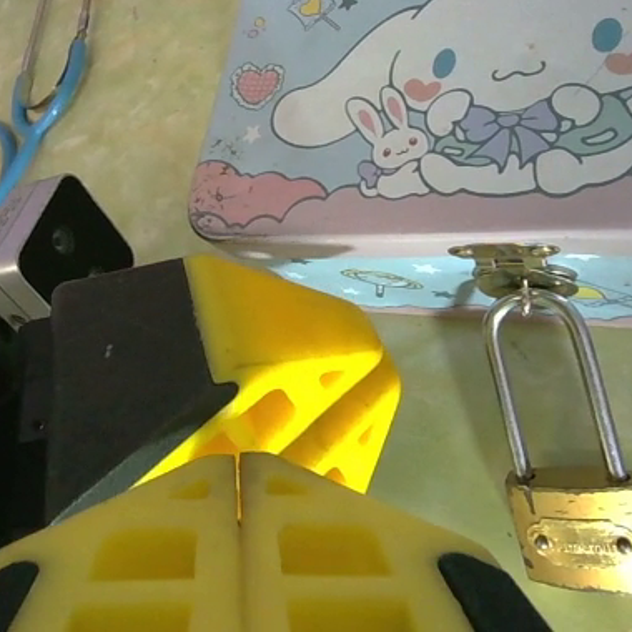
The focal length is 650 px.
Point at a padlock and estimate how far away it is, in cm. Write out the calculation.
Pixel: (581, 519)
Edge pixels: (532, 288), (596, 589)
Apparent size = sqrt((596 - 532)^2 + (589 - 288)^2) = 308 px
Physical size: about 7.2 cm
Distance from the camera = focal length * physical size / apparent size = 650 * 7.2 / 308 = 15.2 cm
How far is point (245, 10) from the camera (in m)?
0.21
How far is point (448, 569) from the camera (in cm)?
6.1
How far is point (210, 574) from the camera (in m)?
0.06
